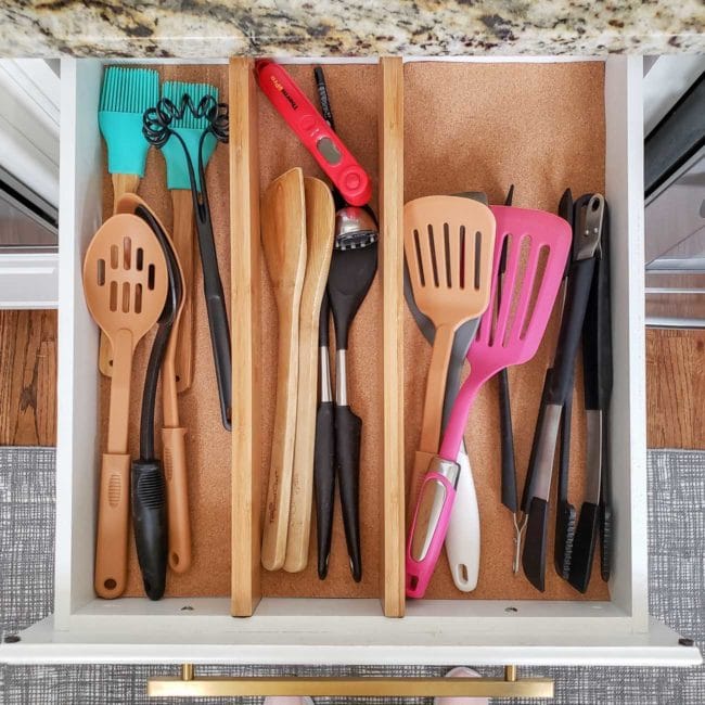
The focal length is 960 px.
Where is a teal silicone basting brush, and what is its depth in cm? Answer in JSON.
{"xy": [186, 201], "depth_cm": 81.7}
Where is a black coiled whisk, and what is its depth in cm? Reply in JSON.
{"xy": [204, 223], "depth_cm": 80.6}
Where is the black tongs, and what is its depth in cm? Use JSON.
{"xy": [561, 393], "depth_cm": 79.2}
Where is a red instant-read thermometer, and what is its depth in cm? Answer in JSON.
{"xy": [315, 132], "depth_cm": 79.5}
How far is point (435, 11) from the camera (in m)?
0.600
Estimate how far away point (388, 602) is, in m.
0.747
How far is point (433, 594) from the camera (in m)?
0.813
